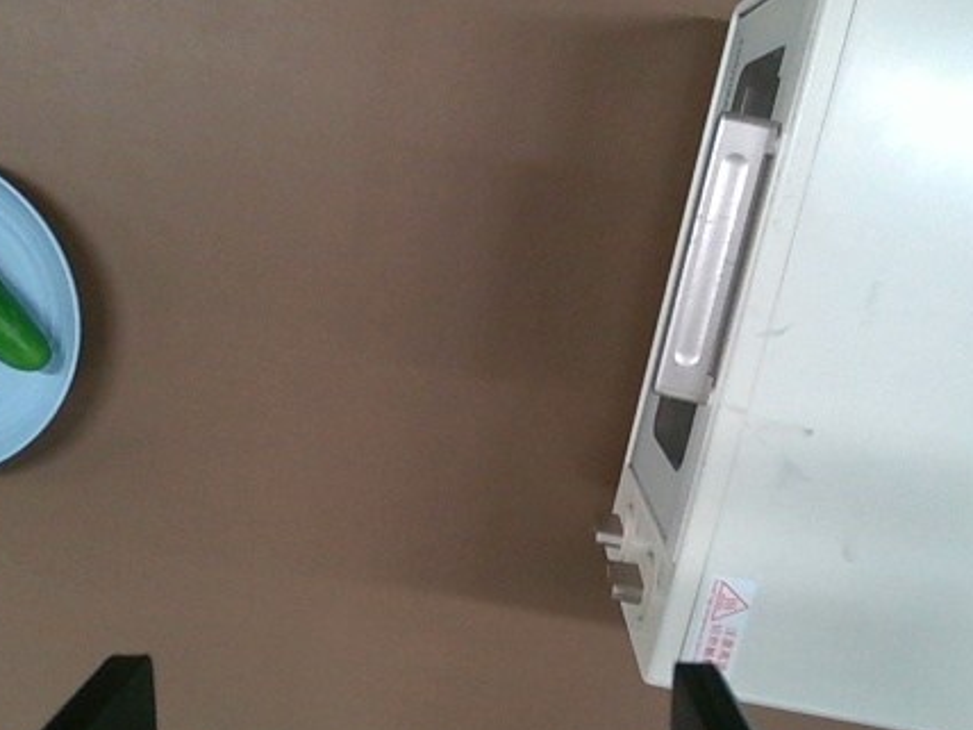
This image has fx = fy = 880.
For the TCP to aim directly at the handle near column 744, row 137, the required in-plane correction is 12.5 centimetres to the right and 12.2 centimetres up.
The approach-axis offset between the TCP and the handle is 25.7 centimetres.
